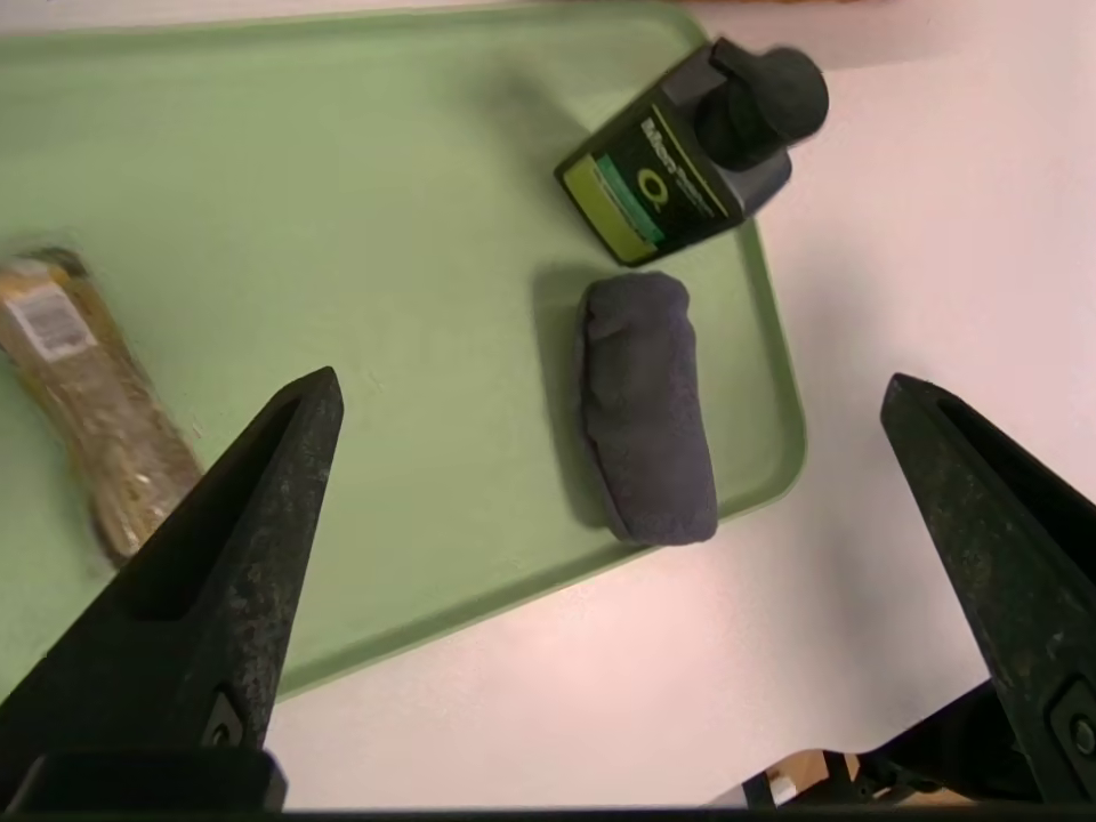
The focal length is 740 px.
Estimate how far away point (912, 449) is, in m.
0.113
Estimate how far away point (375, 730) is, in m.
0.318
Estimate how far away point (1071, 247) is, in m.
0.527
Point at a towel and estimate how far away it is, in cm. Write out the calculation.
Position in the image: (644, 404)
Edges: (622, 274), (659, 546)
Apparent size = √((659 − 622)² + (546 − 274)²) = 275 px
Actual size ≈ 12.3 cm
Distance = focal length × actual size / apparent size = 740 × 12.3 / 275 = 33.1 cm
